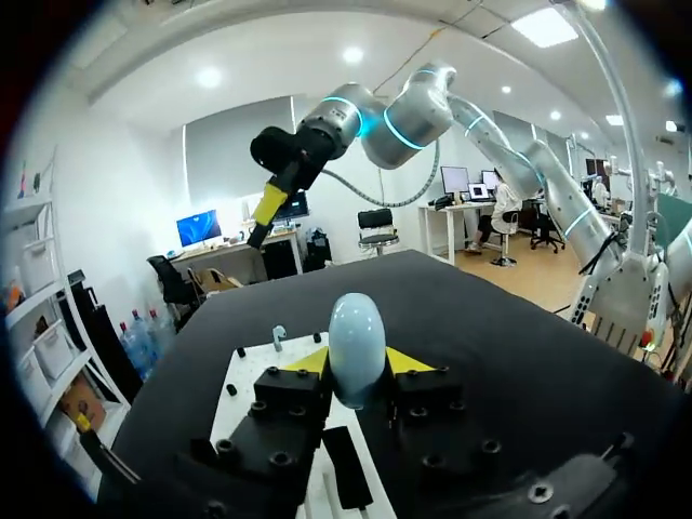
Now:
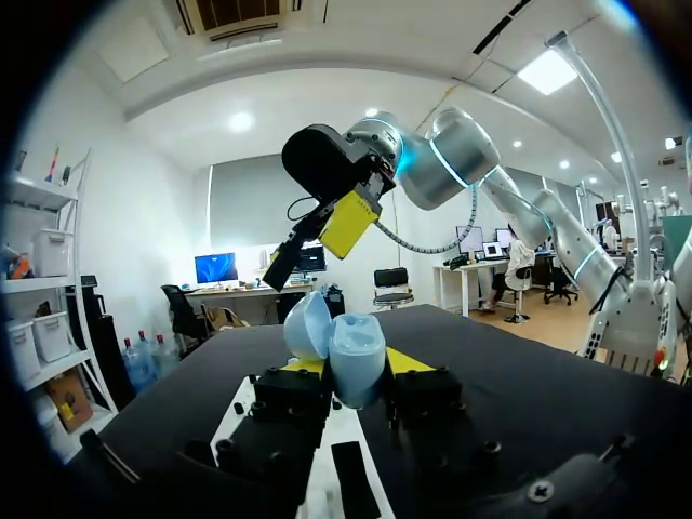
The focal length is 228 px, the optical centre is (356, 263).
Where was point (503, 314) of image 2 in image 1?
[489, 255]
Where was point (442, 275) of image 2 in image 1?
[428, 215]
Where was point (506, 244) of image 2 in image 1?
[492, 187]
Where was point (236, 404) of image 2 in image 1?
[229, 386]
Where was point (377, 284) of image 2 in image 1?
[362, 226]
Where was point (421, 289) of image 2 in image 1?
[406, 228]
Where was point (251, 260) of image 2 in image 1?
[233, 213]
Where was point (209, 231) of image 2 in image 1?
[188, 191]
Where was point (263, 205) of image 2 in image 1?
[240, 157]
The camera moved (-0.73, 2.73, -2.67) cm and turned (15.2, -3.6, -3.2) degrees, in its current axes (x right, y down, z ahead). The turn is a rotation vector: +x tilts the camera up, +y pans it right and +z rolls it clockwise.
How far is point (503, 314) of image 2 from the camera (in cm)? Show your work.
Same point in image 1: (489, 255)
Lens distortion: too large to triangulate
Depth ~ 229.9 cm
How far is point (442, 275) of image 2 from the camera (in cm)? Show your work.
Same point in image 1: (428, 215)
Lens distortion: small
With the camera's turn undone = (428, 215) rotated by (-15.2, 3.6, 3.2) degrees = (444, 280)
Disparity in y = 280 - 275 = 5 px, too small to triangulate
Depth ~ 266.3 cm
